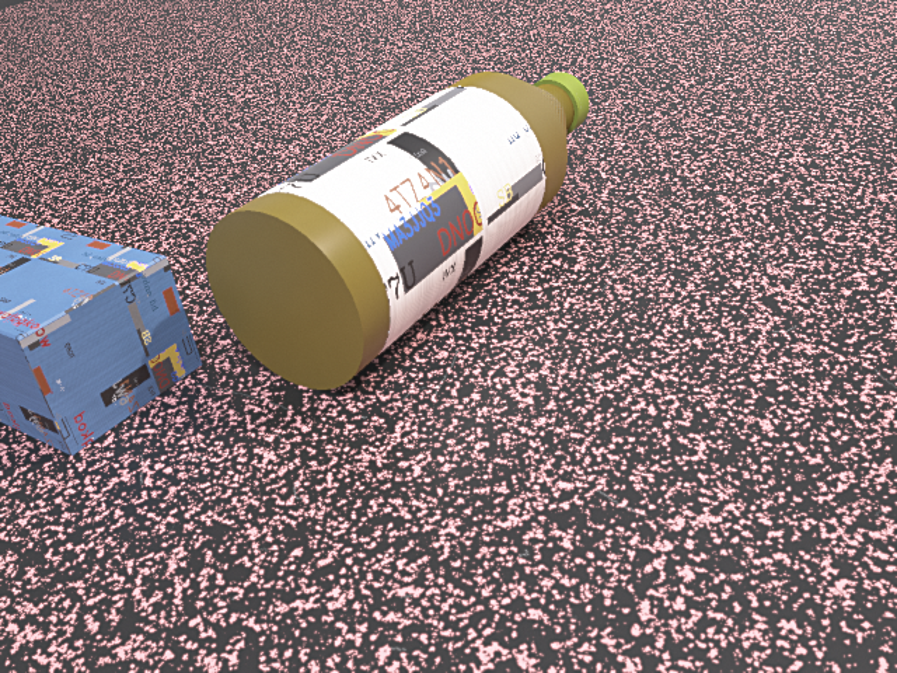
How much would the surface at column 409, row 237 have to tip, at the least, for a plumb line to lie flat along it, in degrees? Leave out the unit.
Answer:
23
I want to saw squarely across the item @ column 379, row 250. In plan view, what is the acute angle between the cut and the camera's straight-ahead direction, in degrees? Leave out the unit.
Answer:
58
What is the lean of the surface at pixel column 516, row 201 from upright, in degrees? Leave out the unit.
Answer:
4
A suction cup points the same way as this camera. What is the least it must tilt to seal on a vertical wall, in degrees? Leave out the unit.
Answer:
32
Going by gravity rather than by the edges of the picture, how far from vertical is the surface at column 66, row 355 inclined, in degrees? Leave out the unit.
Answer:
0
